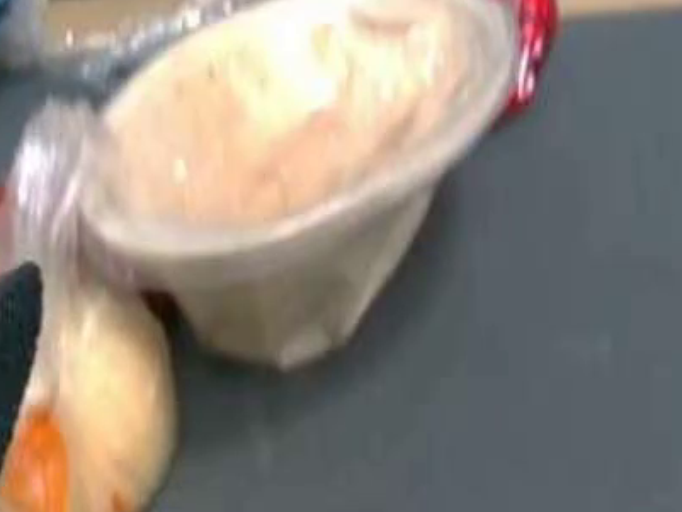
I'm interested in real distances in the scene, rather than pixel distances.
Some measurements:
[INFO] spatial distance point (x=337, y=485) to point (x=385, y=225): 6.2 cm
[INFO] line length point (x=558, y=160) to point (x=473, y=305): 10.7 cm
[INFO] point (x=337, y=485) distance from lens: 24.9 cm
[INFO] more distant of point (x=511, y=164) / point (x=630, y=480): point (x=511, y=164)
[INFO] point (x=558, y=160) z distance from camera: 39.2 cm
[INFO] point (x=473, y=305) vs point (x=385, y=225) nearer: point (x=385, y=225)
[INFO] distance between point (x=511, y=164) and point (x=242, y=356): 16.9 cm
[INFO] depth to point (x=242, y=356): 28.2 cm
